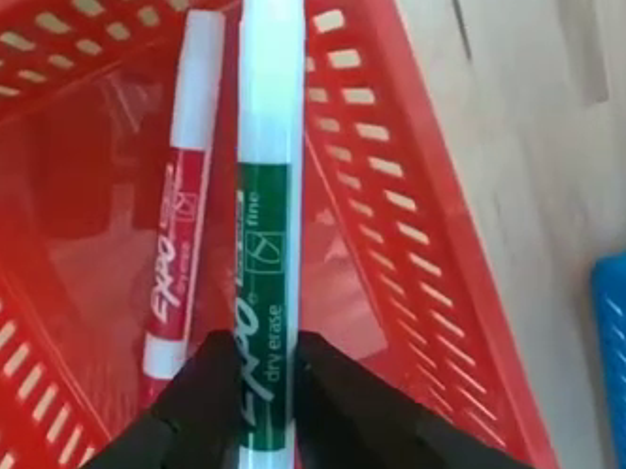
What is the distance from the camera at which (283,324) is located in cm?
9.6

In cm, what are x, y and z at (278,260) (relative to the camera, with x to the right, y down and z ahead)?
(-0.6, 0.4, 9.4)

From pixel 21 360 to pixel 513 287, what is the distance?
132mm

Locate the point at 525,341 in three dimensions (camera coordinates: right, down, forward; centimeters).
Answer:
(5.8, 3.0, 18.1)

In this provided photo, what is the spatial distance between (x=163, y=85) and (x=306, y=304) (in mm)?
68

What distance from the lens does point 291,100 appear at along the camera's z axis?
9.3 cm

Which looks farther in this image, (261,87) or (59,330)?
(59,330)

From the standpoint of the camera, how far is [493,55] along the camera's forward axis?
0.515 ft

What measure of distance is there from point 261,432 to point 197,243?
0.202 feet

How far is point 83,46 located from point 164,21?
0.02m

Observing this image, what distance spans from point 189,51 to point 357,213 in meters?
0.05

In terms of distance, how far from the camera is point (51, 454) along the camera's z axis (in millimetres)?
143

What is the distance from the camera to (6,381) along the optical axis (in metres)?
0.14

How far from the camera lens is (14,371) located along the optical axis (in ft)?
0.46

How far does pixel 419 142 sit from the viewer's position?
0.10 meters

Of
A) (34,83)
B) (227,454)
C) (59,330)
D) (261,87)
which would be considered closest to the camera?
(227,454)

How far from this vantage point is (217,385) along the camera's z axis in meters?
0.08

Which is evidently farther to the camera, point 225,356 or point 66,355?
point 66,355

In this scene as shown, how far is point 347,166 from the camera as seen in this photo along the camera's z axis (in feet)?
0.46

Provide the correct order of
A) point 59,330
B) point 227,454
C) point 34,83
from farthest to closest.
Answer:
point 59,330 > point 34,83 > point 227,454

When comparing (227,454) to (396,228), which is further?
(396,228)

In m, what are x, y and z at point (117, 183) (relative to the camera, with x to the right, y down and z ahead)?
(-0.049, -0.013, 0.147)

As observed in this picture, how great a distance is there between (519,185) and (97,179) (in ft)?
0.35
